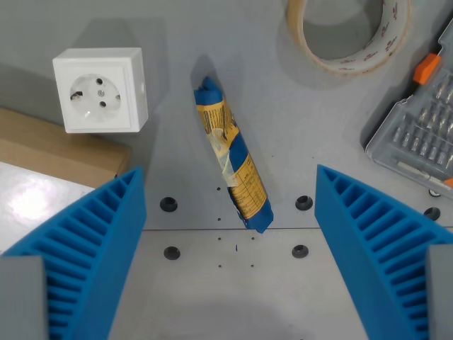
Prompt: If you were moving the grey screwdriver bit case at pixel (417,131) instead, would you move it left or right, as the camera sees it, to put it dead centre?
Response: Left.

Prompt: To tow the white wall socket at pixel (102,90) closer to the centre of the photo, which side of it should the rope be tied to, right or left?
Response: Right.

